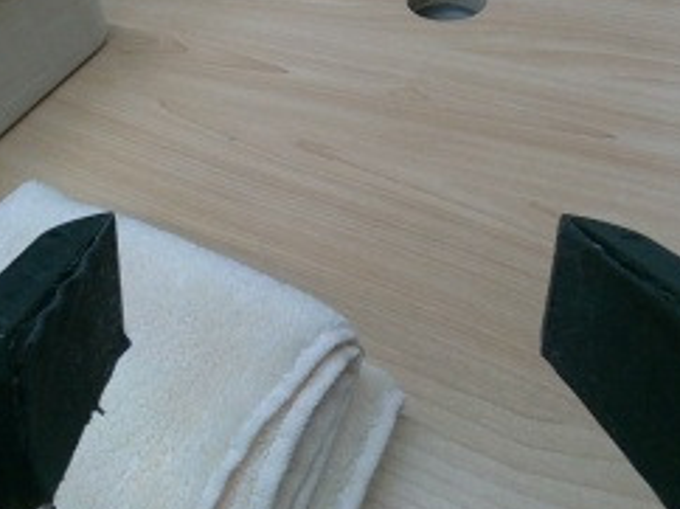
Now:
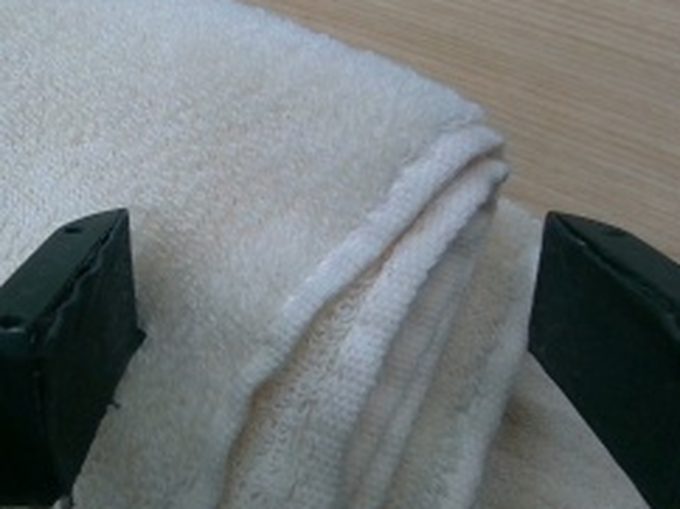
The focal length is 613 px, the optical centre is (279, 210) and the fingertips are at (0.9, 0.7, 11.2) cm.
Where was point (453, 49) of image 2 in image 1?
[354, 263]
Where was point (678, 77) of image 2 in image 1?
[490, 283]
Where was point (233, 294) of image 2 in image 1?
[214, 420]
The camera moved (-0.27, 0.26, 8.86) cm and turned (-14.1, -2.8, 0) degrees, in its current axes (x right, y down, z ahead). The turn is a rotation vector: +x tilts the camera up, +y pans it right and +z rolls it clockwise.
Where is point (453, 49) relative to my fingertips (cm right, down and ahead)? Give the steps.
Match in image 1: (354, 263)
Lens distortion: small
With the camera's turn undone = (354, 263) rotated by (14.1, 2.8, 0) degrees = (386, 111)
Shift in x = 386 - 453 = -67 px
Pixels from centre = 386 - 279 = 107 px
Depth = (focal length * move right - pixels from centre * move ahead) / shift = (613 * (-0.27) - 107 * 8.86) / (-67) = (-165.51 - 948.02) / (-67) = -1113.53 / (-67) = 16.6 cm
Right of the camera = (x - centre x) * depth / focal length = (453 - 279) * 16.6 / 613 = 4.7 cm
Down from the camera = (y - centre y) * depth / focal length = (49 - 210) * 16.6 / 613 = -4.4 cm
From the fingertips = (right, down, depth) - fingertips = (4.7, -4.4, 16.6) - (0.9, 0.7, 11.2) = (3.8, -5.1, 5.4) cm
Between the fingers? no
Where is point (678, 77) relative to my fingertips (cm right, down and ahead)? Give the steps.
Match in image 1: (490, 283)
Lens distortion: small
With the camera's turn undone = (490, 283) rotated by (14.1, 2.8, 0) degrees = (524, 131)
Shift in x = 524 - 678 = -154 px
Pixels from centre = 524 - 279 = 245 px
Depth = (focal length * move right - pixels from centre * move ahead) / shift = (613 * (-0.27) - 245 * 8.86) / (-154) = (-165.51 - 2170.7) / (-154) = -2336.21 / (-154) = 15.2 cm
Right of the camera = (x - centre x) * depth / focal length = (678 - 279) * 15.2 / 613 = 9.9 cm
Down from the camera = (y - centre y) * depth / focal length = (77 - 210) * 15.2 / 613 = -3.3 cm
From the fingertips = (right, down, depth) - fingertips = (9.9, -3.3, 15.2) - (0.9, 0.7, 11.2) = (9.0, -4.0, 4.0) cm
Between the fingers? no
